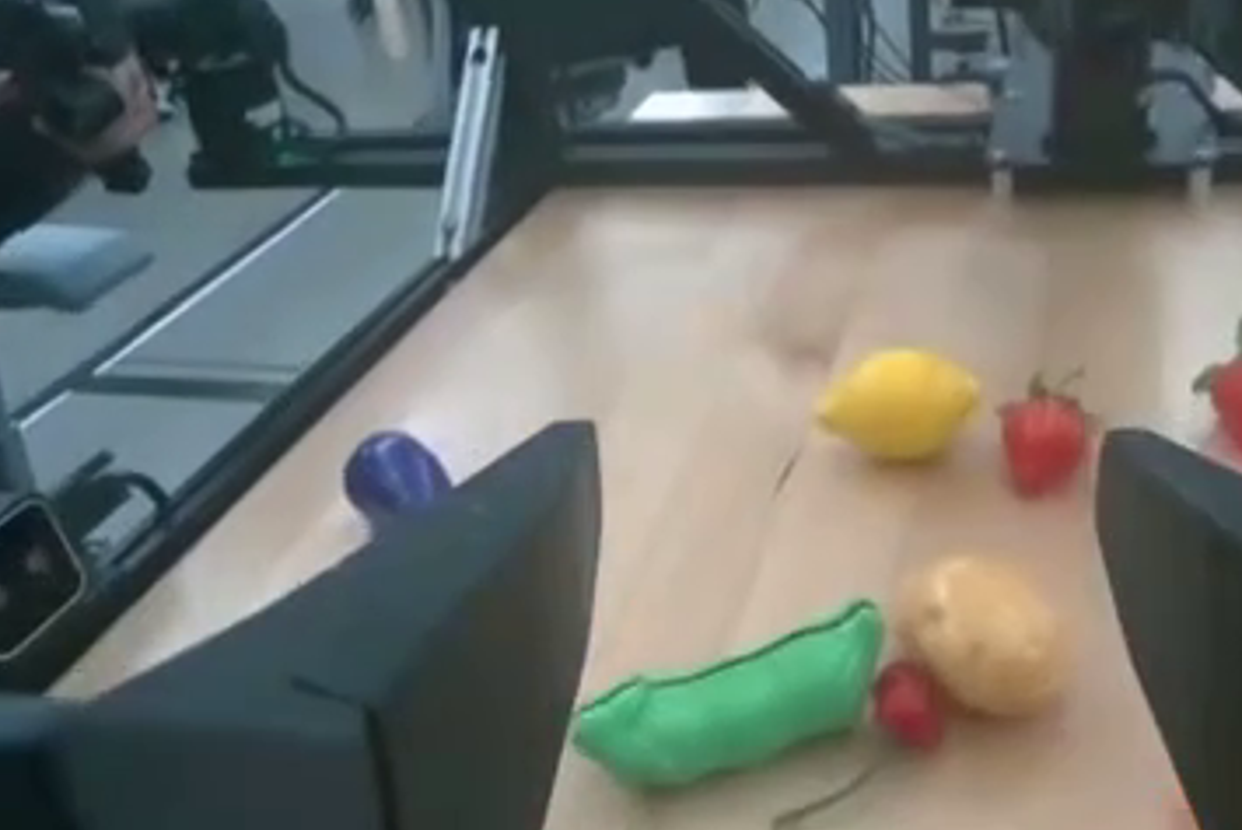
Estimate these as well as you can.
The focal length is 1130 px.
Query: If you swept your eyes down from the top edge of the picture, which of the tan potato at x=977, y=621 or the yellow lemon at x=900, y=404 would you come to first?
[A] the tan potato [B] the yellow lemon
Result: B
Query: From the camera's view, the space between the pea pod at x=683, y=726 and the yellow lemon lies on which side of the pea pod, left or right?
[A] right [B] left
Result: A
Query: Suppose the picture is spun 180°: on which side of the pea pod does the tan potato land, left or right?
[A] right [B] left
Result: B
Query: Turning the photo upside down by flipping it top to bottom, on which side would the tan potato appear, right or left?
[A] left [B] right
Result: B
